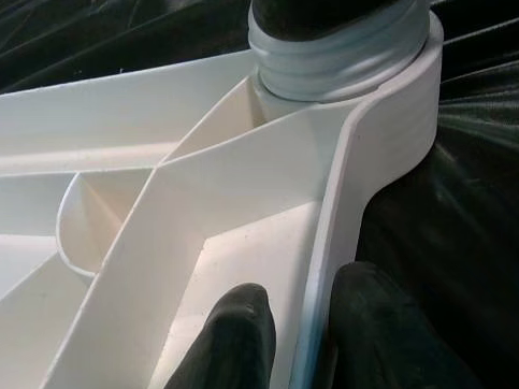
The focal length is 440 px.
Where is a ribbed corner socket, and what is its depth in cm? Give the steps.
Pixel: (340, 53)
Opposite edges: (250, 46), (423, 46)
Size in pixels = 423 - 250 = 173 px
True size ≈ 5.1 cm
Distance from the camera = focal length × true size / size in pixels = 440 × 5.1 / 173 = 13.0 cm
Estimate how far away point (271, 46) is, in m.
0.125
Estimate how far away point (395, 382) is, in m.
0.062
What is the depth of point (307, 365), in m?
0.083
